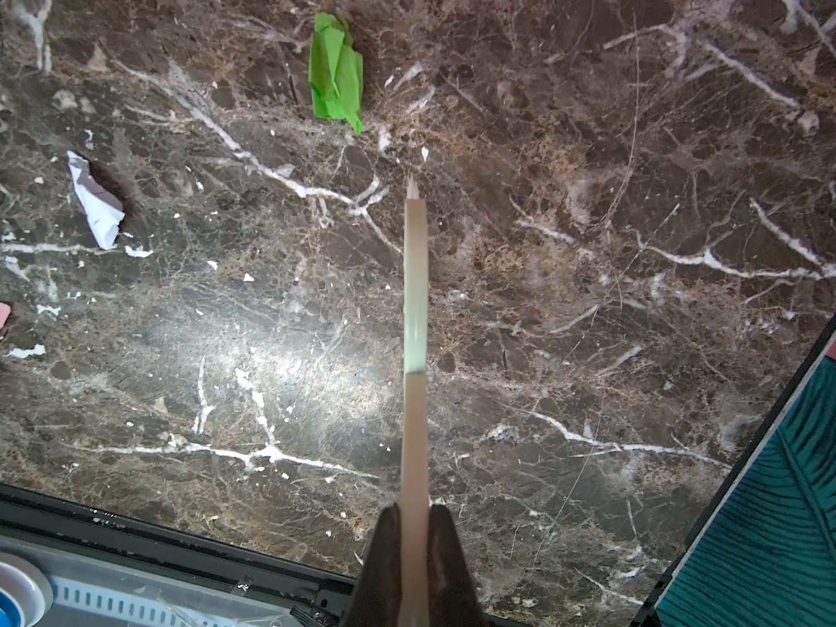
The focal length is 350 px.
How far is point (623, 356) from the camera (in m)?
0.298
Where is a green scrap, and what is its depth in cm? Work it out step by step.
Pixel: (335, 61)
Edges: (309, 72), (362, 73)
Apparent span = √((362 − 309)² + (73 − 72)²) = 53 px
Real span ≈ 3.3 cm
Distance = focal length × real span / apparent span = 350 × 3.3 / 53 = 21.8 cm
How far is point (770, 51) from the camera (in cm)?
23.9
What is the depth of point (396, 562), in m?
0.075
